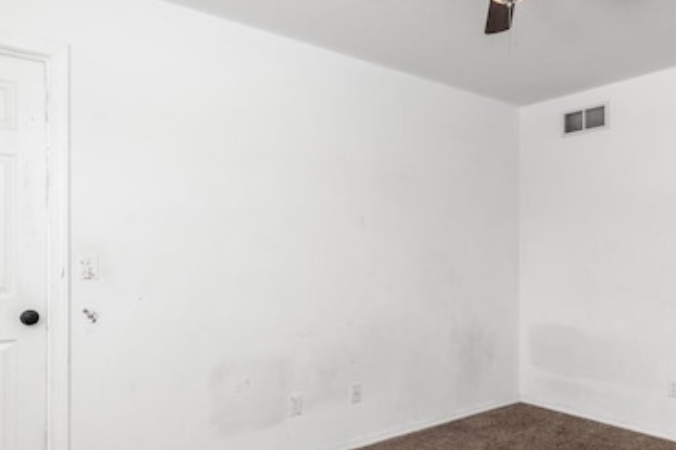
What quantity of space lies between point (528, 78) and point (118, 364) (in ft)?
10.2

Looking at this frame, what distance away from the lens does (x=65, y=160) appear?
2.73 m

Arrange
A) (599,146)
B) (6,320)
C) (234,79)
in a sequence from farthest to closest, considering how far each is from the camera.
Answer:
(599,146) → (234,79) → (6,320)

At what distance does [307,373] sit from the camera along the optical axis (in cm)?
331

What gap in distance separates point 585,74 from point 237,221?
254 centimetres

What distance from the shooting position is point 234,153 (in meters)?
3.15

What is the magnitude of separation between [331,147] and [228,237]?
34.5 inches

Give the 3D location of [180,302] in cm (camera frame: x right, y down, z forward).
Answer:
(-79, 41, 295)

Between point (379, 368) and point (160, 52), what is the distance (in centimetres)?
225

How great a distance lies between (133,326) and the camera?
2829mm

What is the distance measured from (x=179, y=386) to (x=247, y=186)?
1.13 m

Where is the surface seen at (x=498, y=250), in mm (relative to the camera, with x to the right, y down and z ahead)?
(1322, 213, 4267)

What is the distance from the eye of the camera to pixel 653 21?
2763 mm

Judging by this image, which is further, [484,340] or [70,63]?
[484,340]

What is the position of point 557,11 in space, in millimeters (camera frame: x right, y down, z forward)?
(1142, -1100, 2734)

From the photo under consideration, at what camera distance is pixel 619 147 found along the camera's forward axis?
3.73 metres

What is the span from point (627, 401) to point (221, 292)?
9.41 ft

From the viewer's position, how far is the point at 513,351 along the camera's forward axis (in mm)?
4304

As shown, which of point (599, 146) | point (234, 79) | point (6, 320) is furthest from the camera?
point (599, 146)

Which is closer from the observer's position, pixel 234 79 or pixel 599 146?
pixel 234 79

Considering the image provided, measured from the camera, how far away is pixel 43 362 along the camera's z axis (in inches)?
106

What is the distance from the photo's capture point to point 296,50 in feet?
11.2

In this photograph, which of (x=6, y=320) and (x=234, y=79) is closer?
(x=6, y=320)
